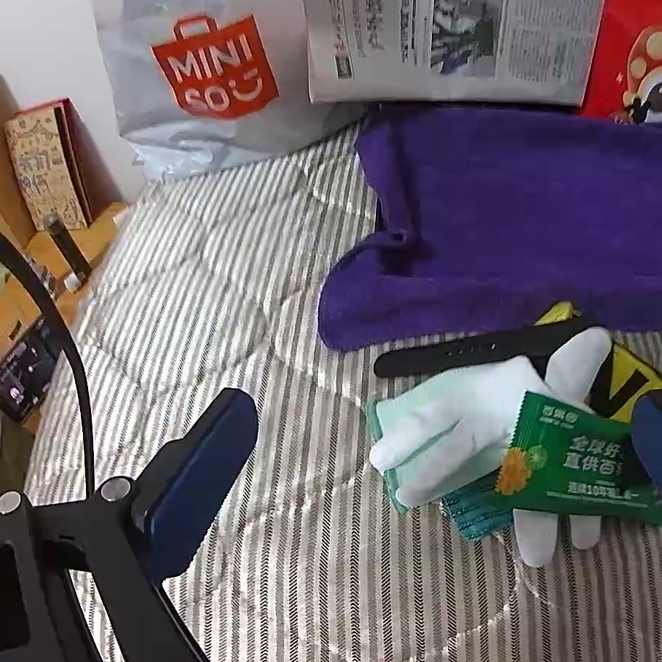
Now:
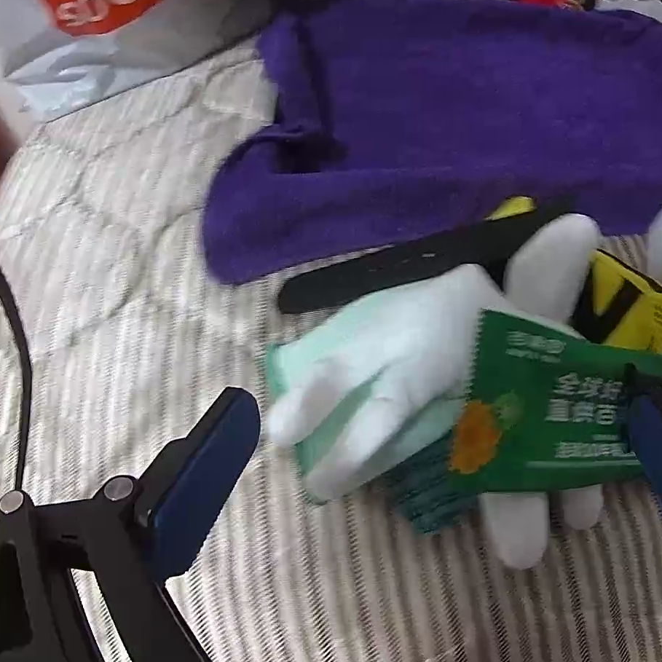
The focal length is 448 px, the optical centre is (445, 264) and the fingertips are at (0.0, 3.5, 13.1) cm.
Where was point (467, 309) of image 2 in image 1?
[515, 387]
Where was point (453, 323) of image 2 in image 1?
[504, 396]
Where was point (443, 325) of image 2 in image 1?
[497, 396]
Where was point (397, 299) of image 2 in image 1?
[466, 376]
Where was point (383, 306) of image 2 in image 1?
[456, 380]
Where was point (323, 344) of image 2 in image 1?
[411, 403]
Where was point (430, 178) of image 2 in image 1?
[497, 288]
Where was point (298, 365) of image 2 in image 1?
[392, 416]
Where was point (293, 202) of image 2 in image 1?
[393, 295]
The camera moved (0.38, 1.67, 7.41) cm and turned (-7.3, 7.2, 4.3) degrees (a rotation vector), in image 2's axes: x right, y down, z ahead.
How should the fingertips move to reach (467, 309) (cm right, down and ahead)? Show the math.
In image 1: (515, 387)
Lens distortion: too large to triangulate
Depth by eye ~ 15.6 cm
Right of the camera = (x - centre x) * depth / focal length = (467 - 445) * 15.6 / 448 = 0.8 cm
Down from the camera = (y - centre y) * depth / focal length = (309 - 264) * 15.6 / 448 = 1.6 cm
From the fingertips = (right, down, depth) - fingertips = (0.8, 1.6, 15.6) - (0.0, 3.5, 13.1) = (0.8, -1.9, 2.5) cm
Would closing now pinch that exact spot? no
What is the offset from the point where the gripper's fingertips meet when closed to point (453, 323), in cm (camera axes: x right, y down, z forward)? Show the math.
In image 1: (504, 396)
Lens distortion: too large to triangulate
Depth by eye ~ 15.3 cm
Right of the camera = (x - centre x) * depth / focal length = (453 - 445) * 15.3 / 448 = 0.3 cm
Down from the camera = (y - centre y) * depth / focal length = (323 - 264) * 15.3 / 448 = 2.0 cm
From the fingertips = (right, down, depth) - fingertips = (0.3, 2.0, 15.3) - (0.0, 3.5, 13.1) = (0.3, -1.5, 2.2) cm
Would closing now pinch that exact spot? no
